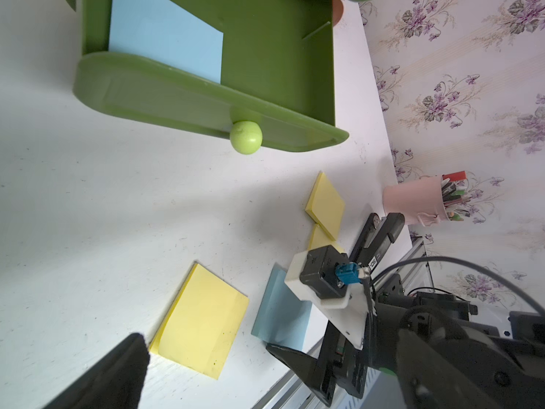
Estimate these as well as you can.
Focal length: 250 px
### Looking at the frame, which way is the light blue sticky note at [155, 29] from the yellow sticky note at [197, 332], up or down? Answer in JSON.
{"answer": "up"}

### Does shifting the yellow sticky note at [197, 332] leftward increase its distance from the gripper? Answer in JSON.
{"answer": true}

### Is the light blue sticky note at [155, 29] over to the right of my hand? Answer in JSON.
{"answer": false}

